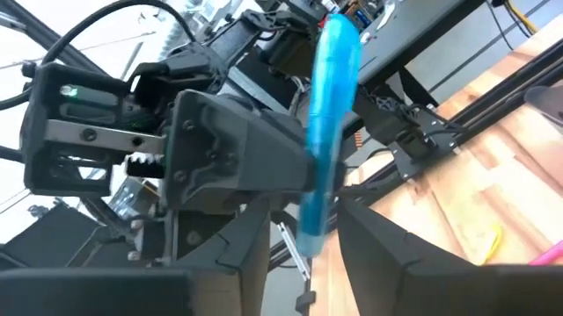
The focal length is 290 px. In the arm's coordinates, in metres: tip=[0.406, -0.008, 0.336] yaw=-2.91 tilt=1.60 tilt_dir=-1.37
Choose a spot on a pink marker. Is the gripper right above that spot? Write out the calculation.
Pink marker: pixel (554, 254)
Where the gripper would land: (306, 207)
Error right in the picture ≈ 0.098 m
Error up in the picture ≈ 0.179 m (as if seen from straight overhead; perspective puts the point's pixel below the landing spot)
Picture right, in the arm's axes = (cos(yaw), sin(yaw)) = (cos(-2.91), sin(-2.91)) = (-0.973, -0.230)
Picture up, in the arm's axes = (-sin(yaw), cos(yaw)) = (0.230, -0.973)
Move = error right × picture right + error up × picture up = 0.098 × (-0.973, -0.230) + 0.179 × (0.230, -0.973) = (-0.054, -0.197) m
Target = tip + move = (0.406, -0.008) + (-0.054, -0.197) = (0.352, -0.205) m
Length of the move = √((-0.054)² + (-0.197)²) = 0.204 m
Lined up (within 0.02 m)? 0.204 ≥ 0.02, so no
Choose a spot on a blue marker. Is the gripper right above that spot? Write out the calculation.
Blue marker: pixel (337, 58)
Where the gripper would land: (306, 207)
Error right in the picture ≈ 0.046 m
Error up in the picture ≈ 0.005 m
Picture right, in the arm's axes = (cos(yaw), sin(yaw)) = (cos(-2.91), sin(-2.91)) = (-0.973, -0.230)
Picture up, in the arm's axes = (-sin(yaw), cos(yaw)) = (0.230, -0.973)
Move = error right × picture right + error up × picture up = 0.046 × (-0.973, -0.230) + 0.005 × (0.230, -0.973) = (-0.044, -0.015) m
Target = tip + move = (0.406, -0.008) + (-0.044, -0.015) = (0.362, -0.023) m
Length of the move = √((-0.044)² + (-0.015)²) = 0.046 m
Lined up (within 0.02 m)? 0.046 ≥ 0.02, so no
